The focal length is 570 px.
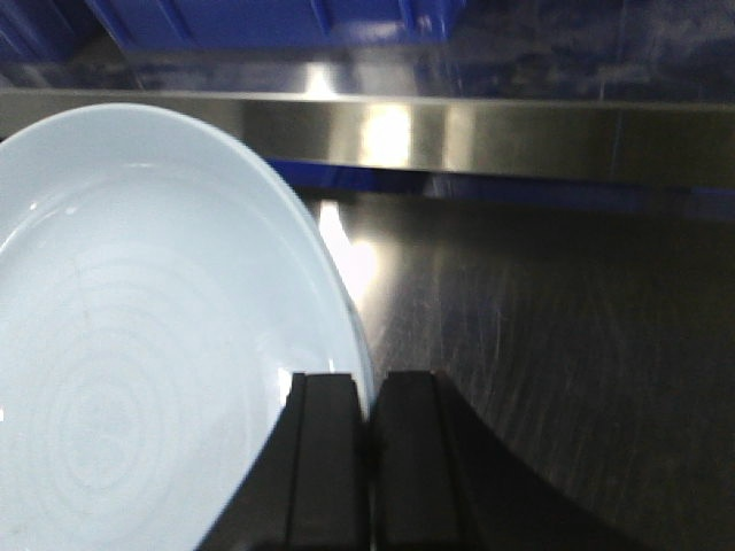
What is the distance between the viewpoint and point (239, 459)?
0.153 meters

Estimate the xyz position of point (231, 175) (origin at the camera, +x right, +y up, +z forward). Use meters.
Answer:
(-0.036, 0.022, 0.152)

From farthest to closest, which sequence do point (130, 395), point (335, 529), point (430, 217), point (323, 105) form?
point (430, 217)
point (323, 105)
point (130, 395)
point (335, 529)

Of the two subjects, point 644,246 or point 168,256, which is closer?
point 168,256

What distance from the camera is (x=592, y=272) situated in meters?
0.392

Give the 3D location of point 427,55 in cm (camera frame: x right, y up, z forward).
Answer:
(4.1, 13.7, 38.6)

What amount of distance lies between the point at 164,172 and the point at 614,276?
1.028 feet

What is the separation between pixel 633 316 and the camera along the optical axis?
363 millimetres

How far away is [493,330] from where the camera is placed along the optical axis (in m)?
0.385

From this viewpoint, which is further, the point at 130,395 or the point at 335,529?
the point at 130,395

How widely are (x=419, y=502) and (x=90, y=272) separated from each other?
144 mm

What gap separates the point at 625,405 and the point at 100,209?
0.958 feet

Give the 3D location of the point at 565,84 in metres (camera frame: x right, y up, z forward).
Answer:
(0.112, 0.097, 0.321)

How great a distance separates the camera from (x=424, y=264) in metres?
0.439

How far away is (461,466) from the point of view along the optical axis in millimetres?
82

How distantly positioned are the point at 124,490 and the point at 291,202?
104 millimetres

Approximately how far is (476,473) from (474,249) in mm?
363

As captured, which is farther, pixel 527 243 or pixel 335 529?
pixel 527 243

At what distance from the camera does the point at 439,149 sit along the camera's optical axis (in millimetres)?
374

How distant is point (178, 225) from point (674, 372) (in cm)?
29.2

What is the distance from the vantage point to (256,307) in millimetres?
164

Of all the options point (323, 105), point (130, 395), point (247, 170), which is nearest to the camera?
point (247, 170)

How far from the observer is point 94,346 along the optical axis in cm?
18.1
